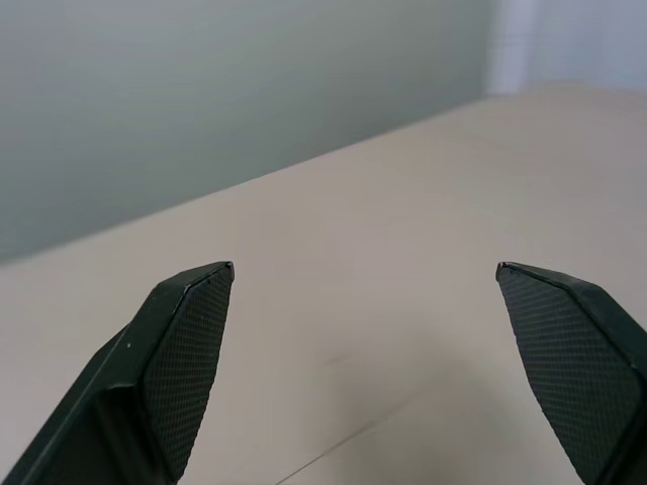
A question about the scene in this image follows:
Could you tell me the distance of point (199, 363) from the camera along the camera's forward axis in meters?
0.078

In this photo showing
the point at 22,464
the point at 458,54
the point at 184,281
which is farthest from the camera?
the point at 458,54

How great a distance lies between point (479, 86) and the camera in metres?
0.895

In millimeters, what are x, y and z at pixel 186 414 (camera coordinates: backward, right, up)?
(-72, -25, -31)

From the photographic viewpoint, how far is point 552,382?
79 mm

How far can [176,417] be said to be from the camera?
0.222 feet

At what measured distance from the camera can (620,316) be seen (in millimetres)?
67

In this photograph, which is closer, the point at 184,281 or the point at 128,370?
the point at 128,370

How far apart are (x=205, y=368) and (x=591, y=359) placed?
0.072 m

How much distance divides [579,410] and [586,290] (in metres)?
0.022

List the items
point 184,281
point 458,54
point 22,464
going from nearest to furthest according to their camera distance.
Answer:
1. point 22,464
2. point 184,281
3. point 458,54

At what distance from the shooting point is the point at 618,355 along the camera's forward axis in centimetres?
6.1

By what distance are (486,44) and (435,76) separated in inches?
5.22

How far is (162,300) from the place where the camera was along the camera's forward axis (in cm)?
7.2

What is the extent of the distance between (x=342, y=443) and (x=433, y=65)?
0.846 meters

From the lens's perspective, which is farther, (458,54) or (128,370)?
(458,54)

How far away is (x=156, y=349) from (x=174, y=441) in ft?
0.060

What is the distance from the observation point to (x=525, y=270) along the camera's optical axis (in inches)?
3.55

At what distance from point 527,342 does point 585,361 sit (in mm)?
20

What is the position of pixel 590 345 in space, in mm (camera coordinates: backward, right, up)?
(-67, 46, -17)

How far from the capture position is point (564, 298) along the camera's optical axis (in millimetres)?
75

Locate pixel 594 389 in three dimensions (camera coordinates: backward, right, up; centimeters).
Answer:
(-6.7, 4.6, -2.5)
